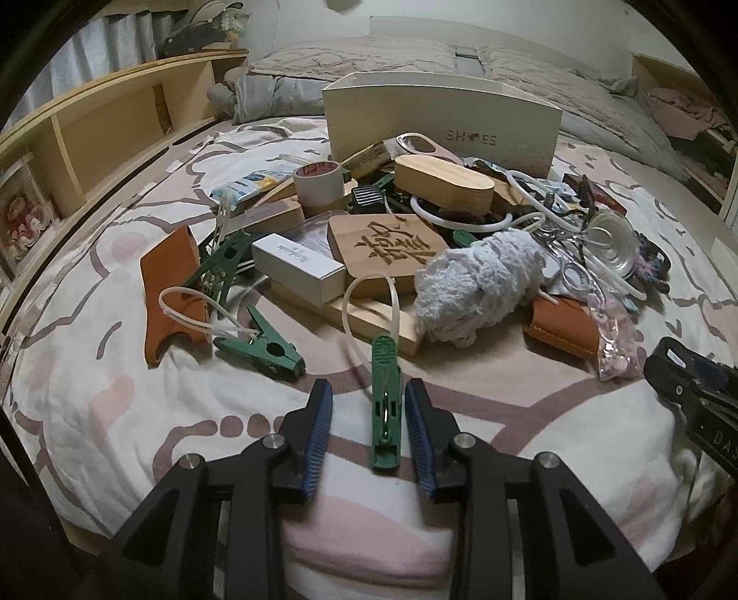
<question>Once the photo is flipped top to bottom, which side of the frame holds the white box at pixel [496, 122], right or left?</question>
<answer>Right</answer>
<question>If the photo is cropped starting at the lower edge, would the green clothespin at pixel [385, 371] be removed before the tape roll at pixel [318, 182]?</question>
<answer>Yes</answer>
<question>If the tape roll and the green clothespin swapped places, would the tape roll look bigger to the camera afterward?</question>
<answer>Yes</answer>
